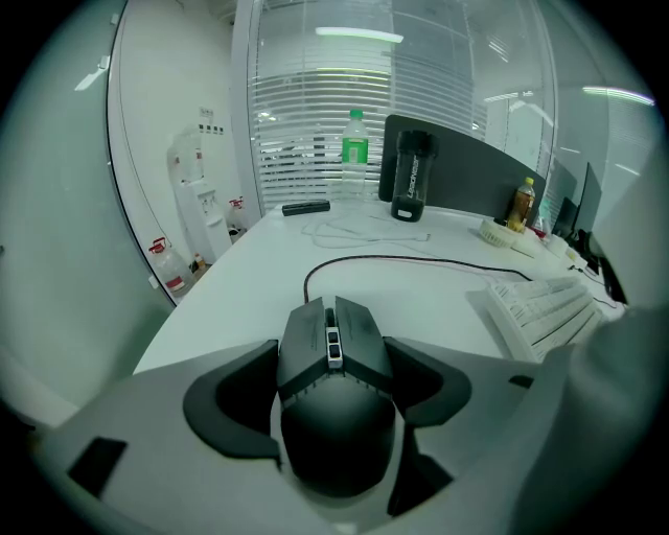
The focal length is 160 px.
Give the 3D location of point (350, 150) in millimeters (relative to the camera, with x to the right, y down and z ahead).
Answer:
(38, -252, 303)

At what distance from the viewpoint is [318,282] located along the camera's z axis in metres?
0.172

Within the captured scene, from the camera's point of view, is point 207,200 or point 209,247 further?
point 209,247

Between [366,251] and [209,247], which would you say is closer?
[366,251]

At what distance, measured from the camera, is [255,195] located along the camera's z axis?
1.455 ft

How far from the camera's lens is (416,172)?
10.93 inches

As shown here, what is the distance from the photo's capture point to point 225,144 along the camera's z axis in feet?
4.966

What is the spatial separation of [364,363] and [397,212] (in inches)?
13.62

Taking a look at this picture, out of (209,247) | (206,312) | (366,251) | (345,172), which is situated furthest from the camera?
(209,247)

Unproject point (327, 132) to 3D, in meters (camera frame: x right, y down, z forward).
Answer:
(-0.016, -0.373, 0.366)

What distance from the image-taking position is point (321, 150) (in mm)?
395

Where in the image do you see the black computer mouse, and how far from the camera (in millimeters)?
(335, 367), 81 millimeters

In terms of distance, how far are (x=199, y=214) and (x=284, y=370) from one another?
5.446 feet

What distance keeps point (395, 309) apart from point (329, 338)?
0.075 metres

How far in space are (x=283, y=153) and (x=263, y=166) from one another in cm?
7.4

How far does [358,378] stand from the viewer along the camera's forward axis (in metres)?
0.077

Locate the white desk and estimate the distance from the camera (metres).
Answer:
(241, 304), 0.143 metres

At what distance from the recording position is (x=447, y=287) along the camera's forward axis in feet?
0.533

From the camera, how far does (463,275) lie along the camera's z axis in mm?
181
